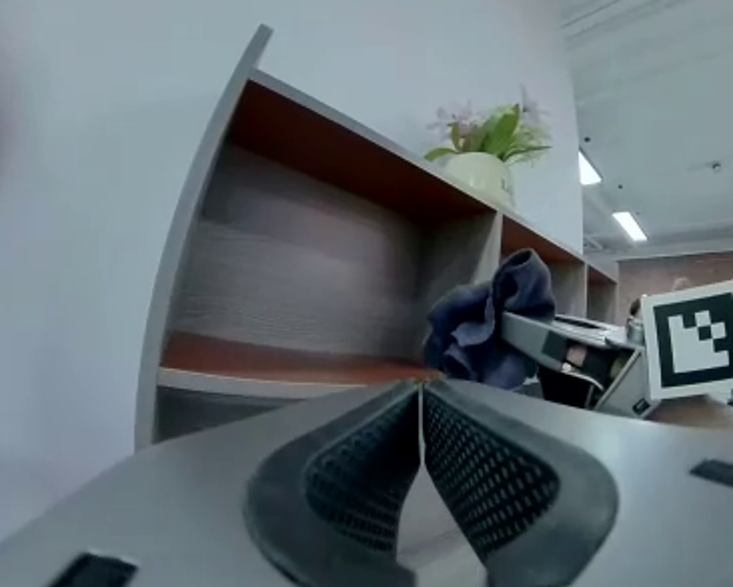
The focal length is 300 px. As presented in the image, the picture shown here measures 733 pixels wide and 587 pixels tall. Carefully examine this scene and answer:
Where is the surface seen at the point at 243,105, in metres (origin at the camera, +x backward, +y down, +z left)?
(-0.222, -0.153, 0.111)

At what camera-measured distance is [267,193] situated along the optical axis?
1.092 feet

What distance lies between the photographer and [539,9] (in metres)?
0.771

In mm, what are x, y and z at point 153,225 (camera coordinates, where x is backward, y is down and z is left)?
(-286, -60, 223)

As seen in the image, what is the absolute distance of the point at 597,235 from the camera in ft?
11.893

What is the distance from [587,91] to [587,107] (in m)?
0.185

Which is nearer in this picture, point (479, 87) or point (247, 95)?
point (247, 95)

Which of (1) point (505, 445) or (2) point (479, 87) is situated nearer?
(1) point (505, 445)

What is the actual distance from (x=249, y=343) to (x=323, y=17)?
0.472m

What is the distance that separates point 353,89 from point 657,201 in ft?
13.632

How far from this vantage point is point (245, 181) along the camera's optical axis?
31.9cm

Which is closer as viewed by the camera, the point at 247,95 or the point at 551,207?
the point at 247,95

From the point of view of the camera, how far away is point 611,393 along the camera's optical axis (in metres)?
0.159

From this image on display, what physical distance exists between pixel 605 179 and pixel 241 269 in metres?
3.695

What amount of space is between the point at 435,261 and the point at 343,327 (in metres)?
0.158

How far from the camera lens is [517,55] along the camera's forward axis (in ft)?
2.100

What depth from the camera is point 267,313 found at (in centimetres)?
34.5

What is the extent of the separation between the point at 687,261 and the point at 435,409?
17.501ft

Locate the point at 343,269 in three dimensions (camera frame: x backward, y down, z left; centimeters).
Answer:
(-38.9, -3.0, 3.0)

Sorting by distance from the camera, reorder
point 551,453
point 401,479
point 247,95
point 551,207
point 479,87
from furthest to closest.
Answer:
point 551,207 → point 479,87 → point 247,95 → point 401,479 → point 551,453

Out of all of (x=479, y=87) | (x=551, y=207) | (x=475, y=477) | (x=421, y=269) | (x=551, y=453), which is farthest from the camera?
(x=551, y=207)

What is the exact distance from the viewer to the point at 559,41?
34.02 inches

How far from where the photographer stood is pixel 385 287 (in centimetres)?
42.2
